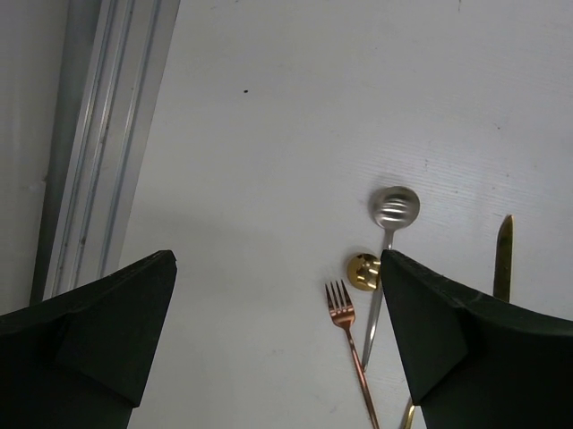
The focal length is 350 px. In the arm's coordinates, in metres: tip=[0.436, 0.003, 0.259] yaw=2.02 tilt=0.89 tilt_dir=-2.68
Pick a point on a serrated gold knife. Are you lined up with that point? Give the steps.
Serrated gold knife: at (502, 274)
Going straight down, the gripper lands at: (289, 233)
Error right in the picture ≈ 0.234 m
Error up in the picture ≈ -0.048 m
Picture right, in the arm's axes = (cos(yaw), sin(yaw)) = (cos(2.02), sin(2.02)) = (-0.434, 0.901)
Picture up, in the arm's axes = (-sin(yaw), cos(yaw)) = (-0.901, -0.434)
Move = error right · picture right + error up · picture up = 0.234 · (-0.434, 0.901) + (-0.048) · (-0.901, -0.434) = (-0.058, 0.232) m
New position = tip + move = (0.436, 0.003) + (-0.058, 0.232) = (0.378, 0.235) m
Length of the move = √((-0.058)² + 0.232²) = 0.239 m
Lined up (within 0.02 m)? 0.239 ≥ 0.02, so no
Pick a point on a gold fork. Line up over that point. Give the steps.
Gold fork: at (341, 308)
Going straight down, the gripper lands at: (289, 233)
Error right in the picture ≈ 0.056 m
Error up in the picture ≈ -0.084 m
Picture right, in the arm's axes = (cos(yaw), sin(yaw)) = (cos(2.02), sin(2.02)) = (-0.434, 0.901)
Picture up, in the arm's axes = (-sin(yaw), cos(yaw)) = (-0.901, -0.434)
Move = error right · picture right + error up · picture up = 0.056 · (-0.434, 0.901) + (-0.084) · (-0.901, -0.434) = (0.051, 0.087) m
New position = tip + move = (0.436, 0.003) + (0.051, 0.087) = (0.487, 0.090) m
Length of the move = √(0.051² + 0.087²) = 0.101 m
Lined up already (within 0.02 m)? 0.101 ≥ 0.02, so no
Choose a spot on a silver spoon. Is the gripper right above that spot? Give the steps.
Silver spoon: at (395, 209)
Going straight down, the gripper lands at: (289, 233)
Error right in the picture ≈ 0.111 m
Error up in the picture ≈ 0.024 m
Picture right, in the arm's axes = (cos(yaw), sin(yaw)) = (cos(2.02), sin(2.02)) = (-0.434, 0.901)
Picture up, in the arm's axes = (-sin(yaw), cos(yaw)) = (-0.901, -0.434)
Move = error right · picture right + error up · picture up = 0.111 · (-0.434, 0.901) + 0.024 · (-0.901, -0.434) = (-0.070, 0.090) m
New position = tip + move = (0.436, 0.003) + (-0.070, 0.090) = (0.366, 0.093) m
Length of the move = √((-0.070)² + 0.090²) = 0.114 m
Lined up (within 0.02 m)? 0.114 ≥ 0.02, so no
